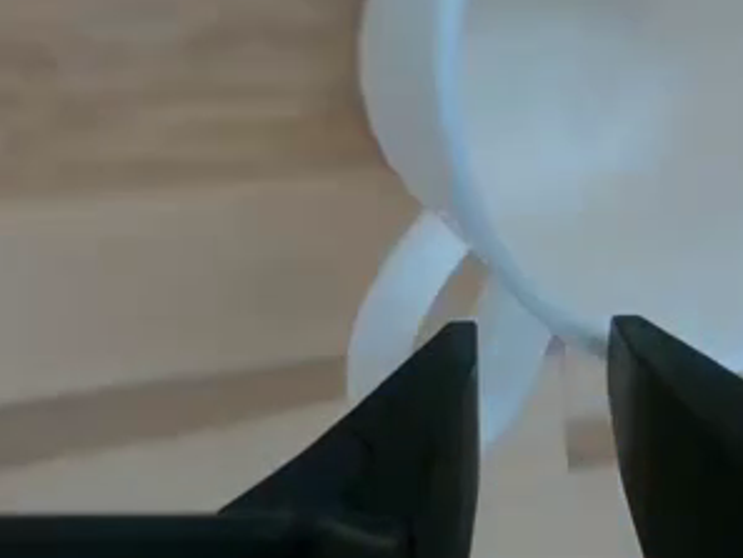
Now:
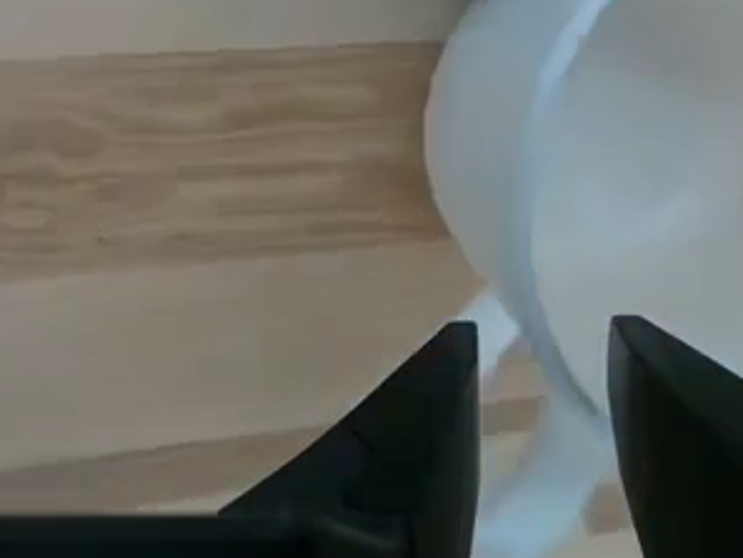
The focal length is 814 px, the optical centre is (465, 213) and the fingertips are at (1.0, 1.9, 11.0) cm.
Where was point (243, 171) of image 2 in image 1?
[194, 93]
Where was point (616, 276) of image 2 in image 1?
[558, 206]
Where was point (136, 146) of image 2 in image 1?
[91, 66]
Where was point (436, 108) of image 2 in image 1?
[369, 34]
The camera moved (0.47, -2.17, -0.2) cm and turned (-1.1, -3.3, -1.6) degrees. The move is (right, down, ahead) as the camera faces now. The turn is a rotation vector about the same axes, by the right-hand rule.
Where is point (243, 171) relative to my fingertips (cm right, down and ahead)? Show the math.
Same point in image 1: (194, 93)
Lens distortion: small
With the camera's turn undone = (194, 93) rotated by (1.1, 3.3, 1.6) degrees = (248, 72)
Disparity in y = 72 - 171 = -99 px
Pixels from centre = 72 - 213 = -141 px
Depth = (focal length × move down - pixels from centre × move ahead) / disparity = (814 × (-2.17) - (-141) × (-0.2)) / (-99) = (-1766.38 - 28.2) / (-99) = -1794.58 / (-99) = 18.1 cm
Right of the camera = (x - centre x) × depth / focal length = (243 - 465) × 18.1 / 814 = -4.9 cm
Down from the camera = (y - centre y) × depth / focal length = (171 - 213) × 18.1 / 814 = -0.9 cm
From the fingertips = (right, down, depth) - fingertips = (-4.9, -0.9, 18.1) - (1.0, 1.9, 11.0) = (-5.9, -2.8, 7.1) cm
Would the fingertips close on that exact spot? no
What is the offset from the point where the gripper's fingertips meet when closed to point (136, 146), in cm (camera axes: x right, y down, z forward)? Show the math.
Same point in image 1: (91, 66)
Lens distortion: small
With the camera's turn undone = (91, 66) rotated by (1.1, 3.3, 1.6) degrees = (149, 44)
Disparity in y = 44 - 146 = -102 px
Pixels from centre = 44 - 213 = -169 px
Depth = (focal length × move down - pixels from centre × move ahead) / disparity = (814 × (-2.17) - (-169) × (-0.2)) / (-102) = (-1766.38 - 33.8) / (-102) = -1800.18 / (-102) = 17.6 cm
Right of the camera = (x - centre x) × depth / focal length = (136 - 465) × 17.6 / 814 = -7.1 cm
Down from the camera = (y - centre y) × depth / focal length = (146 - 213) × 17.6 / 814 = -1.4 cm
From the fingertips = (right, down, depth) - fingertips = (-7.1, -1.4, 17.6) - (1.0, 1.9, 11.0) = (-8.1, -3.3, 6.6) cm
Would the fingertips close on that exact spot? no
